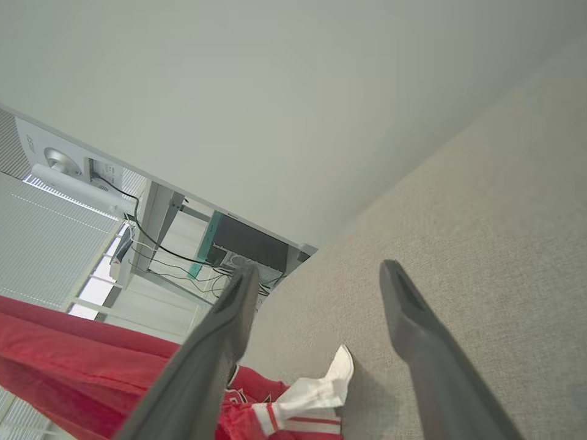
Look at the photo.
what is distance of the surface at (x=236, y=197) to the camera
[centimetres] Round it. 90 centimetres
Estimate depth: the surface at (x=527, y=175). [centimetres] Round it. 23 centimetres
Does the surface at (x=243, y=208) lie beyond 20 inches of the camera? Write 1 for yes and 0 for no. 1
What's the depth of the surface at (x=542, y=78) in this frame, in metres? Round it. 0.27 metres
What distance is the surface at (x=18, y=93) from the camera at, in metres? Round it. 0.78 metres
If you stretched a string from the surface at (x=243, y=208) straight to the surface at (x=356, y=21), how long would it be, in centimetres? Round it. 57 centimetres
